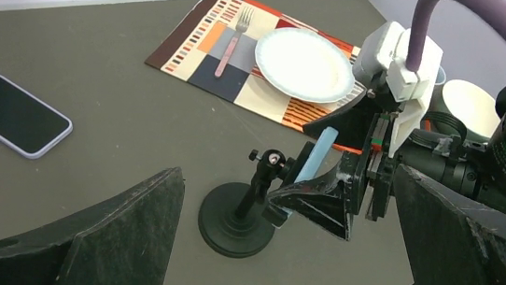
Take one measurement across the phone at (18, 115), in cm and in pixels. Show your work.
True size ≈ 8.1 cm
Edge pixels: (2, 141), (32, 95)
Size in pixels = √((32 − 2)² + (141 − 95)²) = 55 px
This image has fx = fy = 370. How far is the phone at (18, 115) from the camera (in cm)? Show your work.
Distance = focal length × true size ÷ size in pixels = 370 × 8.1 ÷ 55 = 54.5 cm
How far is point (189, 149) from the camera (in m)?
0.578
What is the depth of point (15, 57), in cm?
57.7
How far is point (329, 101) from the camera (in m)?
0.687
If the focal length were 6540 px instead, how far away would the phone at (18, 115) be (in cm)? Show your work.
Distance = focal length × true size ÷ size in pixels = 6540 × 8.1 ÷ 55 = 963.2 cm
